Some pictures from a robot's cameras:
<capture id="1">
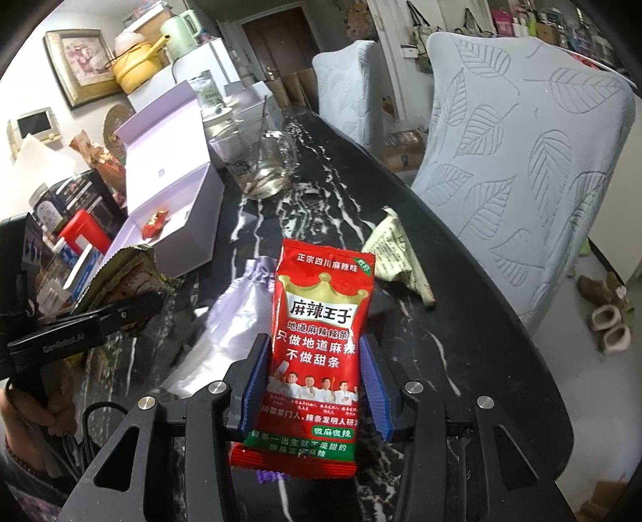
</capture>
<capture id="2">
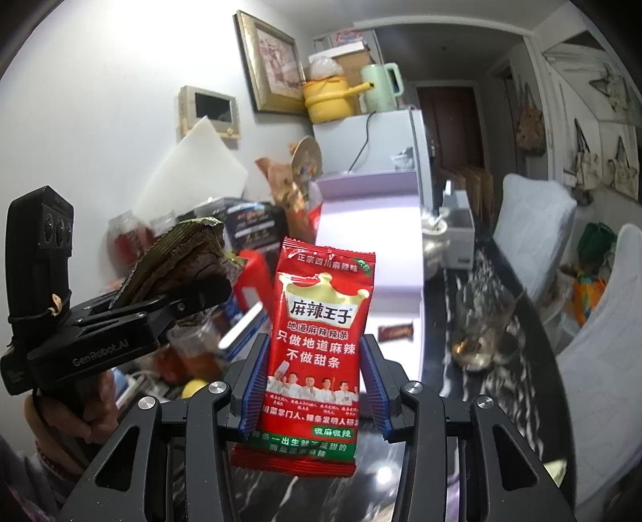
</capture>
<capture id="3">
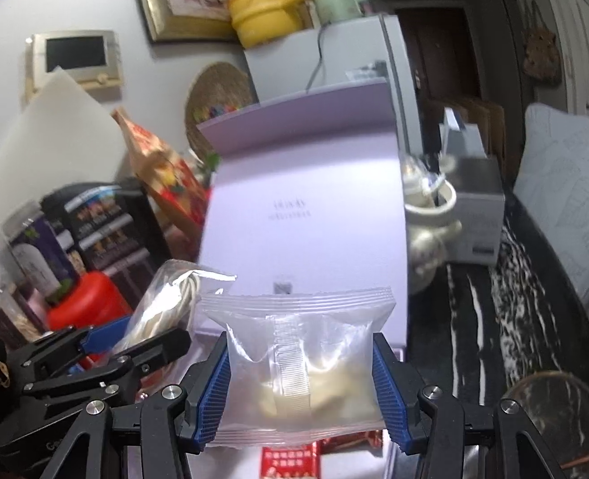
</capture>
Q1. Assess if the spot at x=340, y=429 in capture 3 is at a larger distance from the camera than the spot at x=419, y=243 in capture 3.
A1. no

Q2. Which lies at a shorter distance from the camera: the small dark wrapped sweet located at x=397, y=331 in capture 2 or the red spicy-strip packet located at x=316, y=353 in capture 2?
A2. red spicy-strip packet

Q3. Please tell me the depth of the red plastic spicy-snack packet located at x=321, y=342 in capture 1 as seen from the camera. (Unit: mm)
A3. 120

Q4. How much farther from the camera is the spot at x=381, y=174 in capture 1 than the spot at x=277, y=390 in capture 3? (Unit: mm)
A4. 196

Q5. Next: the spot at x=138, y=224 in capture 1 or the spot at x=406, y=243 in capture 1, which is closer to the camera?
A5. spot at x=406, y=243 in capture 1

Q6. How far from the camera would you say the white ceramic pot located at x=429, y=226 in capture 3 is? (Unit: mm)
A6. 249

